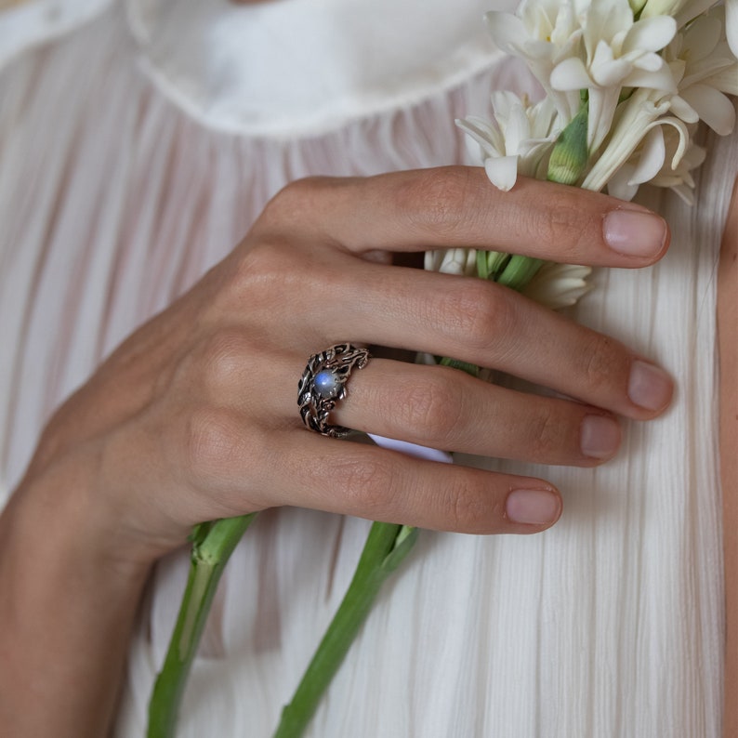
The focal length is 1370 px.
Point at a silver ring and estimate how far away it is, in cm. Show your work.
Pixel: (327, 386)
Edge pixels: (310, 429), (345, 343)
Size in pixels = √((345 - 310)² + (429 - 343)²) = 93 px
Physical size ≈ 2.1 cm
Depth = focal length × physical size / size in pixels = 1370 × 2.1 / 93 = 30.9 cm
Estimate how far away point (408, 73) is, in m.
0.42
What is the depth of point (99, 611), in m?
0.38
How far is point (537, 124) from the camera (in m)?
0.30
